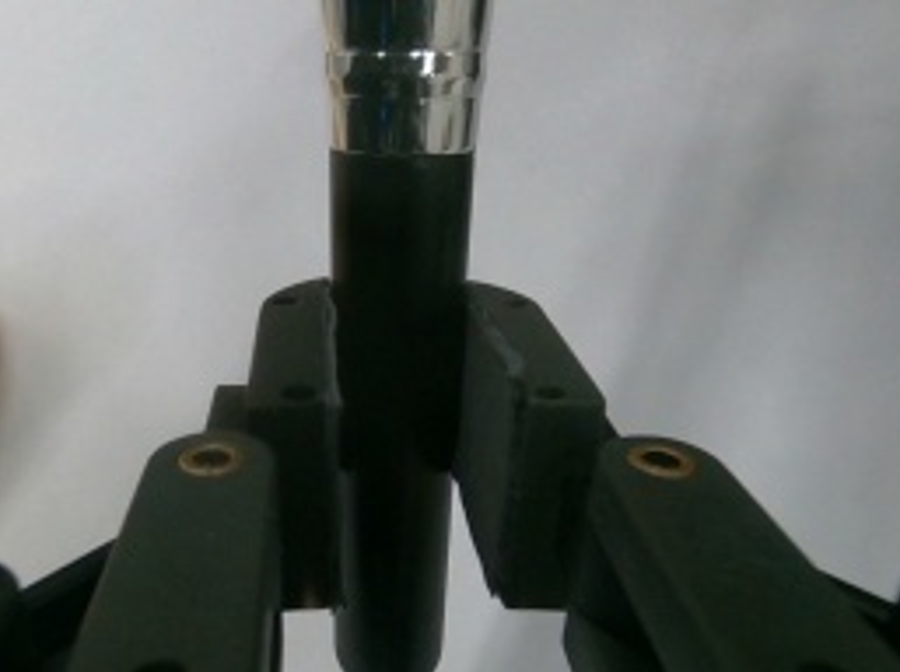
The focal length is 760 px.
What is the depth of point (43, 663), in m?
0.071
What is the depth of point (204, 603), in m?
0.062
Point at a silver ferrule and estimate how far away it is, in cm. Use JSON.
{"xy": [404, 57], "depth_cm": 9.1}
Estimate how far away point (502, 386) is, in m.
0.092
